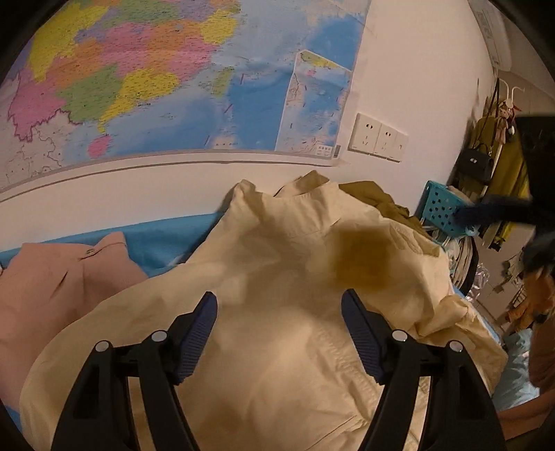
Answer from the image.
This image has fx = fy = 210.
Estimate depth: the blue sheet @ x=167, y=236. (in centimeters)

Estimated at 31.8 centimeters.

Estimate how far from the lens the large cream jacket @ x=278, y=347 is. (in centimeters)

Around 19.7 centimeters.

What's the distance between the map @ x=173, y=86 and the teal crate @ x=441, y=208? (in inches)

Approximately 38.4 inches.

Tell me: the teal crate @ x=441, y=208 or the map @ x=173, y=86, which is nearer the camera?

Pretty sure it's the map.

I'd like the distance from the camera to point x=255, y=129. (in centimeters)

Roughly 31.4 centimeters.

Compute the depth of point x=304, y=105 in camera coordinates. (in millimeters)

Roughly 325 millimeters from the viewpoint.

